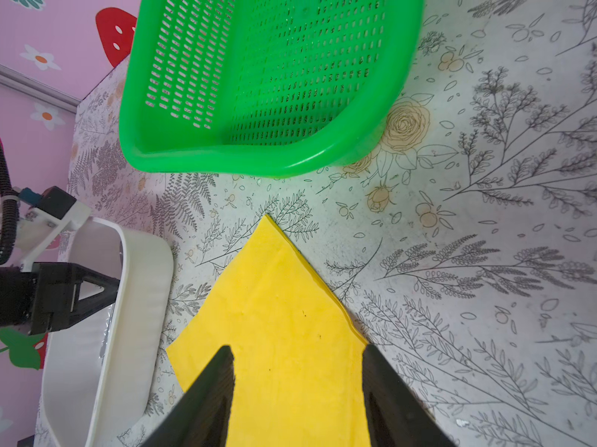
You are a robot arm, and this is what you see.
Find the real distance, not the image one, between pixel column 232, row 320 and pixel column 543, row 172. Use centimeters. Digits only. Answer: 26.8
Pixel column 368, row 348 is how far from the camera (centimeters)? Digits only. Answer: 9.2
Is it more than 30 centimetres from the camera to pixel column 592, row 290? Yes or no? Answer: no
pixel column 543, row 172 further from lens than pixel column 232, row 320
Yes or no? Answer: no
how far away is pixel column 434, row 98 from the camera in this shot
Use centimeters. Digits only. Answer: 18.5
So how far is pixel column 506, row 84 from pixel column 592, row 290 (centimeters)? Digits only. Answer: 12.3
